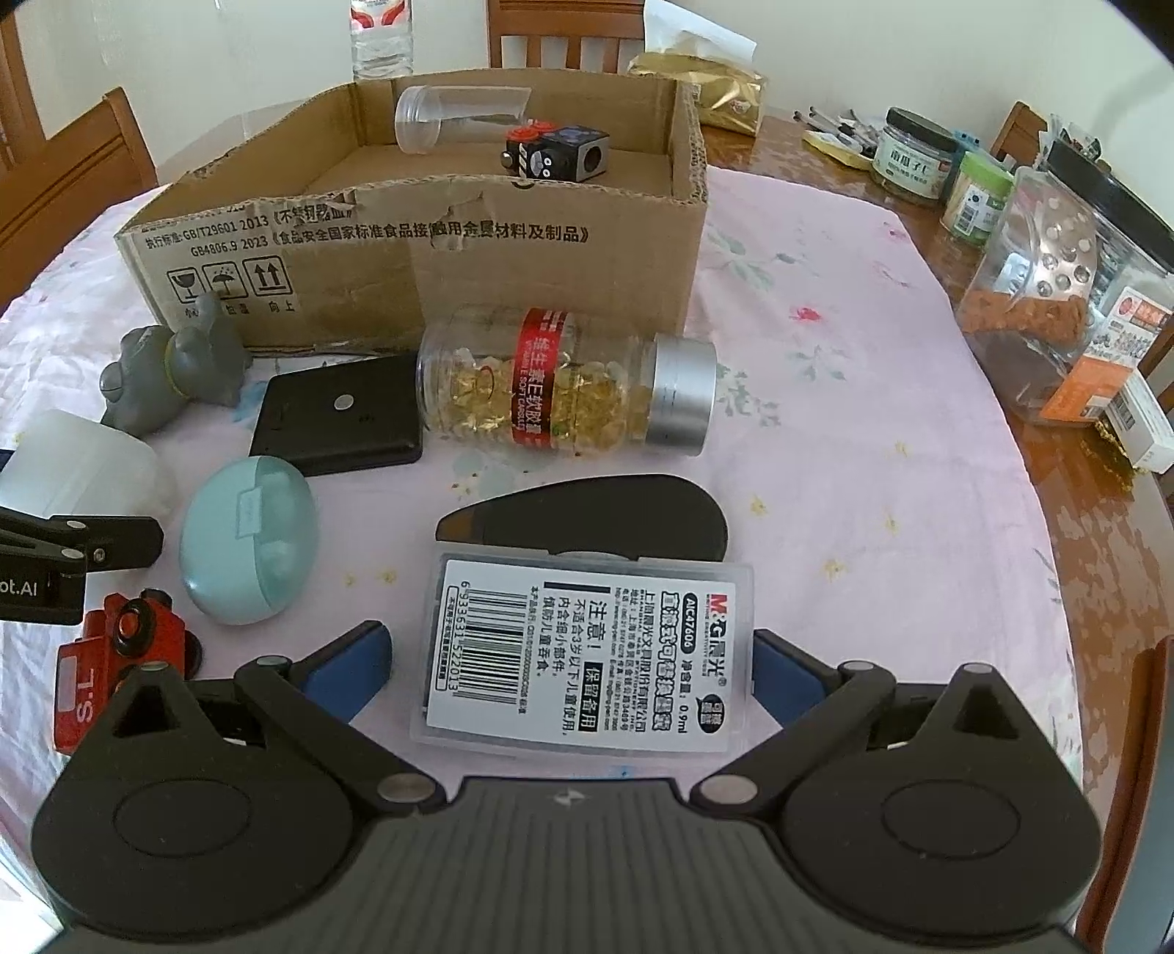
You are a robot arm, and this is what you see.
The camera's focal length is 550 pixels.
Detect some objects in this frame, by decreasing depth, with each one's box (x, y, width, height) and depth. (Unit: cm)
gold tissue pack: [628, 51, 138, 85], 38.2 cm
clear plastic jar: [872, 108, 86, 97], 33.0 cm
clear plastic jar: [941, 150, 74, 98], 29.0 cm
clear plastic cup: [395, 86, 136, 68], 28.8 cm
black square case: [250, 352, 172, 125], 18.8 cm
gray animal figurine: [100, 294, 152, 143], 17.4 cm
black oblong object: [436, 474, 292, 87], 16.3 cm
cardboard box: [116, 70, 591, 280], 16.2 cm
clear plastic jar: [417, 306, 300, 149], 15.8 cm
light blue oval case: [179, 456, 140, 169], 14.2 cm

